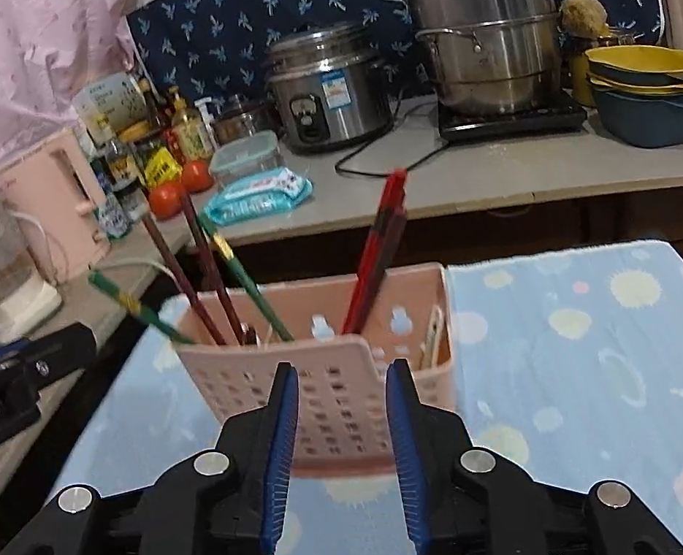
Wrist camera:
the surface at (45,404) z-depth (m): 0.43
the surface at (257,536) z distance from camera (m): 0.07
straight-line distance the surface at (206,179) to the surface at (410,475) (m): 0.97
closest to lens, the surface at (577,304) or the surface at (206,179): surface at (577,304)
